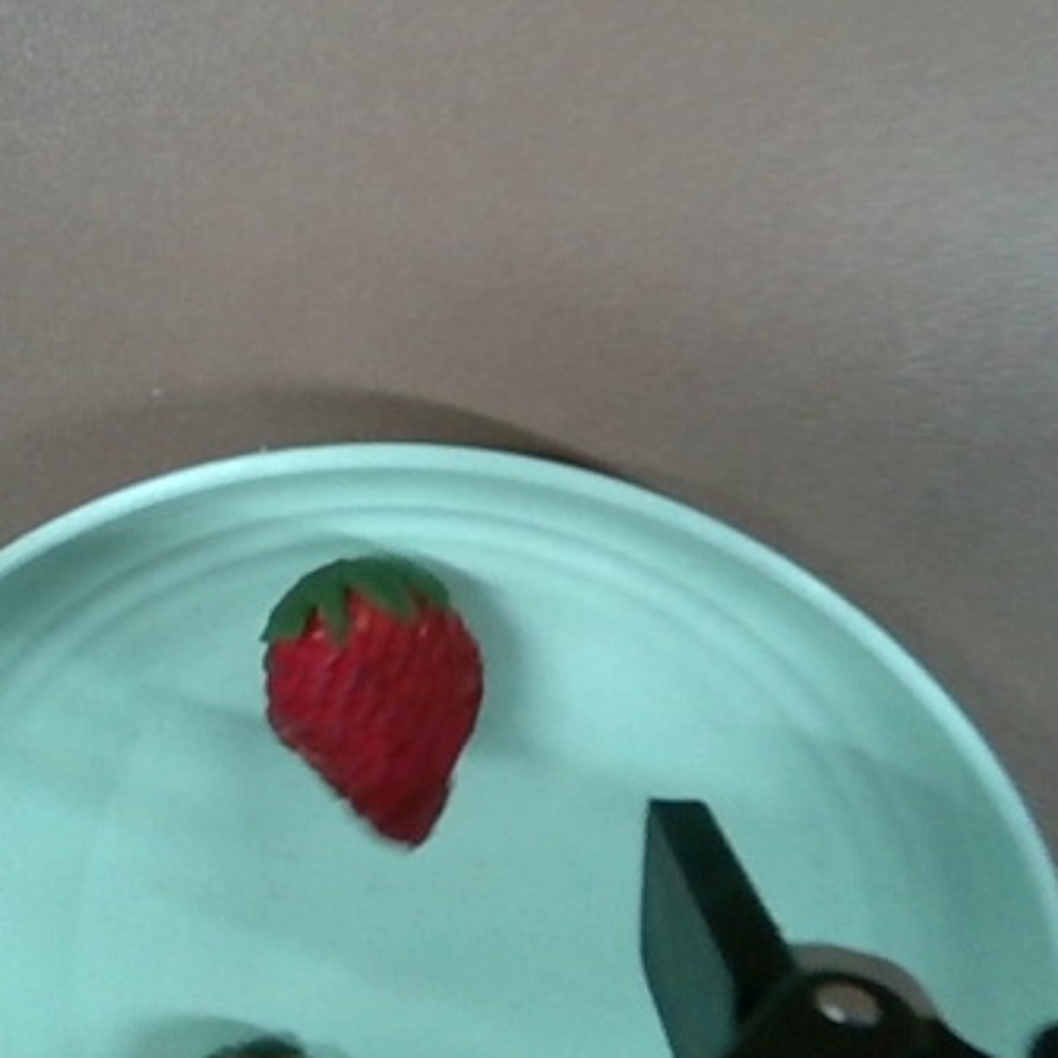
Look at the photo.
is the red strawberry at pixel (374, 667) thinner than 0.075 m across Yes.
Next, the distance between the pale mint-green plate at pixel (156, 889) and the red strawberry at pixel (374, 667). The real-world distance between the pale mint-green plate at pixel (156, 889) and the red strawberry at pixel (374, 667) is approximately 0.065 m.
Which of these is closer to the viewer: the pale mint-green plate at pixel (156, 889) or the red strawberry at pixel (374, 667)? For the pale mint-green plate at pixel (156, 889) versus the red strawberry at pixel (374, 667), closer to the camera is the red strawberry.
